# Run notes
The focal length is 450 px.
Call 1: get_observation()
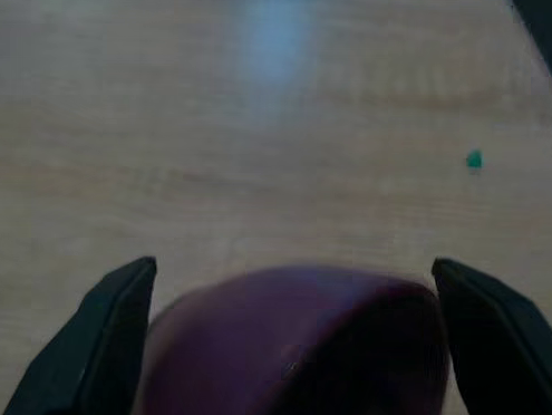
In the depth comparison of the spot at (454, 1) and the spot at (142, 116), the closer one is the spot at (142, 116).
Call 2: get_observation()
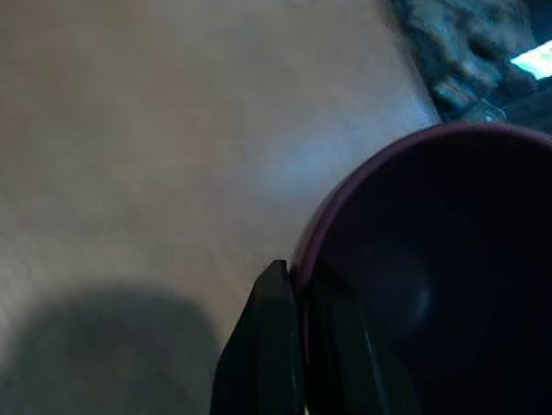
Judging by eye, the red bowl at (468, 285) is 6.2 inches from the camera.
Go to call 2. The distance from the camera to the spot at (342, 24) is 18.5 inches.
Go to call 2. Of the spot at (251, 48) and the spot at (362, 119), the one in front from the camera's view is the spot at (251, 48).
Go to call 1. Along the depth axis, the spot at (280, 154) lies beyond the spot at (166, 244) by 1.7 inches.
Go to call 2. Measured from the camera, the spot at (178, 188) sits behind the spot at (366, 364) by 6.7 inches.
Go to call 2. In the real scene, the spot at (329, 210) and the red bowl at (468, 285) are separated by 3.3 inches, point to point.
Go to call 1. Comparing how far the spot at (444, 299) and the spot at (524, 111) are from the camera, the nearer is the spot at (444, 299).
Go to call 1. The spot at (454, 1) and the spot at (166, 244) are 12.2 inches apart.
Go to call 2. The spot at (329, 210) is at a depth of 3.9 inches.
